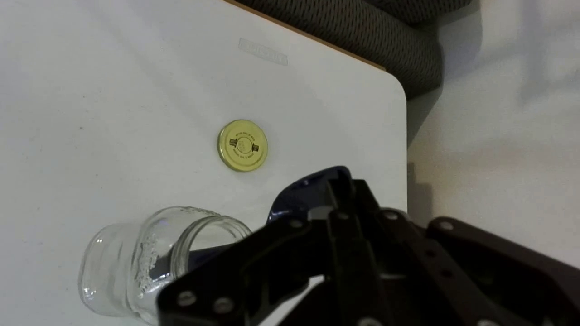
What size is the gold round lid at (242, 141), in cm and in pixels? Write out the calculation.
Physical size ≈ 6.6 cm
Edge pixels: (242, 119), (242, 171)
Size in the image = 171 - 119 = 52 px
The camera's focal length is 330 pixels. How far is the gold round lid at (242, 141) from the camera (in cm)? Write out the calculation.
Depth = focal length * physical size / size in the image = 330 * 6.6 / 52 = 41.9 cm
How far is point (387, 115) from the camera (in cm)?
58.9
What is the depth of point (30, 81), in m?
0.31
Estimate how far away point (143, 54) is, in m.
0.37
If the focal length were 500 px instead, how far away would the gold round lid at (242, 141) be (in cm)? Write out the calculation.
Depth = focal length * physical size / size in the image = 500 * 6.6 / 52 = 63.5 cm
